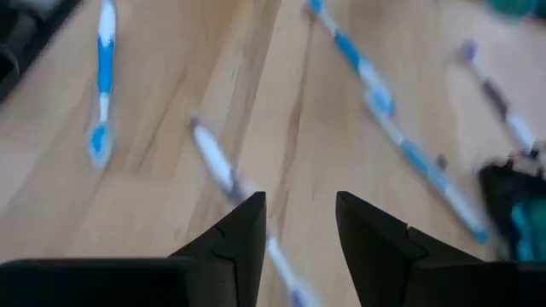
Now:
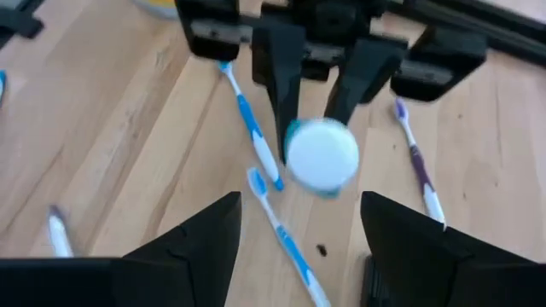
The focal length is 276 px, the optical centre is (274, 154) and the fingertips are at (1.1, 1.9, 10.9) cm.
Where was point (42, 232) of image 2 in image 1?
[187, 143]
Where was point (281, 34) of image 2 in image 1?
out of view
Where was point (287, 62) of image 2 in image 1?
out of view
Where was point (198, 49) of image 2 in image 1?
out of view
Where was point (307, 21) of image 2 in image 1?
out of view
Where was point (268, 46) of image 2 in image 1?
out of view
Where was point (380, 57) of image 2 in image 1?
out of view
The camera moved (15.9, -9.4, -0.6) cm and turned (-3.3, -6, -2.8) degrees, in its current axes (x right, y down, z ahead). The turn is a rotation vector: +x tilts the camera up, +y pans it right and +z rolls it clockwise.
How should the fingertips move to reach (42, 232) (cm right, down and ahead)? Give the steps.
In image 1: (187, 143)
Lens distortion: small
Without the rotation = (187, 143) rotated by (3.3, 6, 2.8) degrees = (219, 124)
Parallax in x = 219 - 42 = 177 px
Pixels from centre = 219 - 274 = -55 px
Depth = (focal length * move right - pixels from centre * move ahead) / parallax = (276 * 15.9 - (-55) * (-0.6)) / 177 = (4388.4 - 33) / 177 = 4355.4 / 177 = 24.6 cm
Right of the camera: about -21.0 cm
Down from the camera: about 7.0 cm
Offset = (right, down, depth) - fingertips = (-21.0, 7.0, 24.6) - (1.1, 1.9, 10.9) = (-22.1, 5.1, 13.7) cm
Between the fingers? no
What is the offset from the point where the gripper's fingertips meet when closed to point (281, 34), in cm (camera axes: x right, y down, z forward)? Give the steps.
In image 1: out of view, so can't triangulate
Depth: about 15.3 cm
Right of the camera = (x - centre x) * depth / focal length = (281 - 274) * 15.3 / 276 = 0.4 cm
Down from the camera = (y - centre y) * depth / focal length = (34 - 154) * 15.3 / 276 = -6.7 cm
Offset = (right, down, depth) - fingertips = (0.4, -6.7, 15.3) - (1.1, 1.9, 10.9) = (-0.7, -8.6, 4.4) cm
Between the fingers? no
